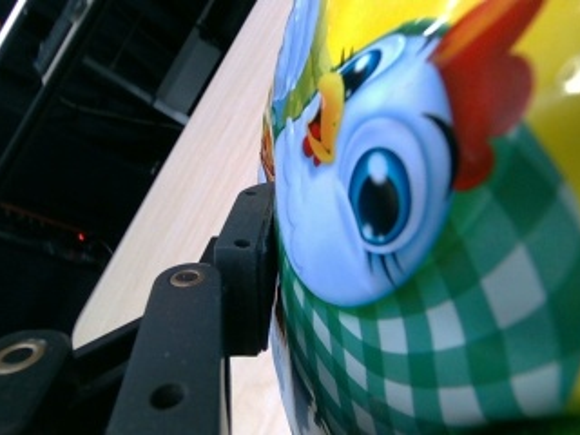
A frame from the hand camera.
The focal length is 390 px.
The range from the camera to the surface at <256, 211> is 0.10 m.
The range from the camera to the surface at <87, 109> is 1.76 m.
The range from the camera to the surface at <29, 261> is 1.44 m.
The range from the camera to the surface at <359, 173> is 0.06 m.
The range from the camera to the surface at <100, 182> is 1.84 m.
The range from the camera to the surface at <350, 301> is 0.07 m.
In this image, the depth of the surface at <410, 98> is roughly 0.05 m.
From the surface at <87, 109> to the surface at <256, 211> it is 1.93 m.
